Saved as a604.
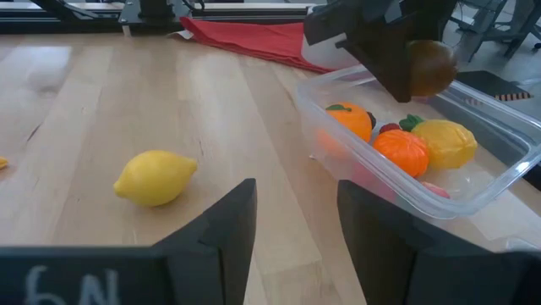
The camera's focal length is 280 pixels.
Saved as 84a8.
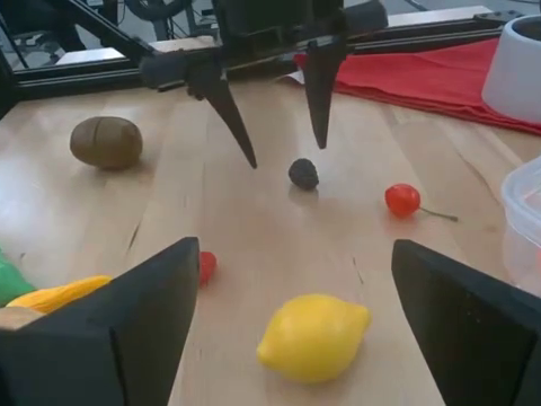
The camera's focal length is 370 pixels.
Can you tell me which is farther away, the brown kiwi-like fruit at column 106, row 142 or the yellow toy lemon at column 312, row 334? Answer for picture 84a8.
The brown kiwi-like fruit

